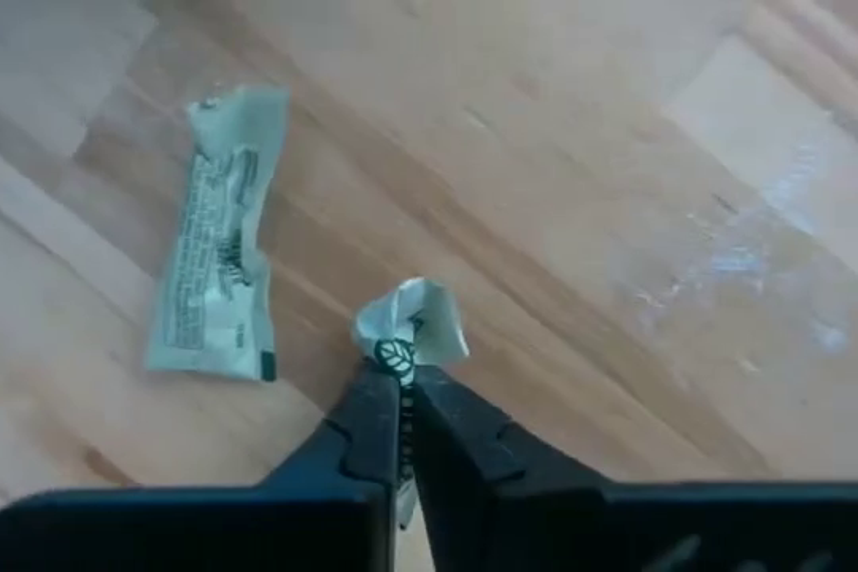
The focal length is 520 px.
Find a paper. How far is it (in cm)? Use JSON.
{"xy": [210, 336], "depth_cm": 10.7}
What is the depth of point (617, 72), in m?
0.094
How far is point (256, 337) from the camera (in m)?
0.108
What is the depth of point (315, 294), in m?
0.107
